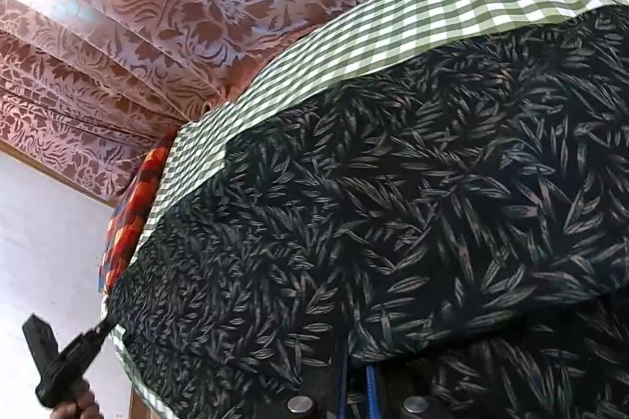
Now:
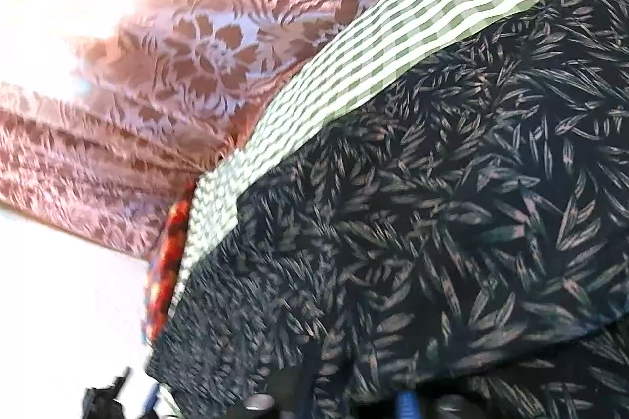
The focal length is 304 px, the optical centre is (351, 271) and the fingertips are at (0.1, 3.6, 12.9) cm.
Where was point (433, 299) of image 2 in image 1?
[448, 263]
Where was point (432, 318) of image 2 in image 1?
[445, 283]
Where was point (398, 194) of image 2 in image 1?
[409, 161]
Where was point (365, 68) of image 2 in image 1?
[382, 41]
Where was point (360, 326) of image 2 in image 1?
[355, 283]
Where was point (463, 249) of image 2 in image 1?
[481, 220]
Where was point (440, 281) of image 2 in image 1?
[457, 247]
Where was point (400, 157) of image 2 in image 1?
[415, 127]
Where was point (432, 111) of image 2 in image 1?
[450, 91]
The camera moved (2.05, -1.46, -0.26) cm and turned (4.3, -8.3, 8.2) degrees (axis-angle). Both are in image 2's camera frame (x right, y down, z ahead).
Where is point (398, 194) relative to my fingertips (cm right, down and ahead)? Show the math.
Same point in image 1: (409, 161)
Lens distortion: small
Without the rotation = (409, 161) rotated by (-4.3, 8.3, -8.2) degrees = (439, 172)
Parallax in x = 439 − 398 = 41 px
Pixels from centre = 439 − 351 = 88 px
Depth = (focal length × move right − pixels from centre × move ahead) / parallax = (304 × 2.05 − 88 × (-0.26)) / 41 = (623.2 − (-22.88)) / 41 = 646.08 / 41 = 15.8 cm
Right of the camera = (x − centre x) × depth / focal length = (398 − 351) × 15.8 / 304 = 2.4 cm
Down from the camera = (y − centre y) × depth / focal length = (194 − 271) × 15.8 / 304 = -4.0 cm
From the fingertips = (right, down, depth) − fingertips = (2.4, -4.0, 15.8) − (0.1, 3.6, 12.9) = (2.3, -7.6, 2.9) cm
If I closed now, would that point be between the fingertips? no
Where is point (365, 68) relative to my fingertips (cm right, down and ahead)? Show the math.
Same point in image 1: (382, 41)
Lens distortion: too large to triangulate
Estimated depth ≈ 25.3 cm
Right of the camera ≈ 1.3 cm
Down from the camera ≈ -20.2 cm
From the fingertips = (right, down, depth) − fingertips = (1.3, -20.2, 25.3) − (0.1, 3.6, 12.9) = (1.2, -23.8, 12.4) cm
If I closed now, would that point be between the fingertips? no
